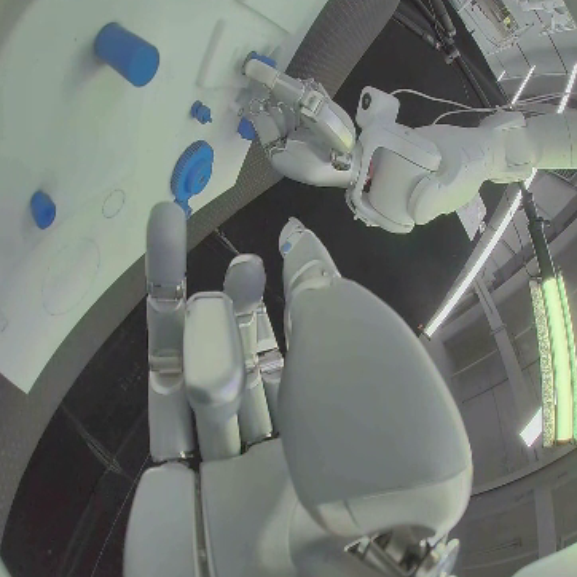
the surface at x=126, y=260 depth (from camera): 217 millimetres
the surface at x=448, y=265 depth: 1022 millimetres
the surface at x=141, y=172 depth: 165 millimetres
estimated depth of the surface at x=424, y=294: 1092 millimetres
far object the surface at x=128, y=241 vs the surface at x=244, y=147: The surface at x=244, y=147
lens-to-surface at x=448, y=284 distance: 1050 millimetres
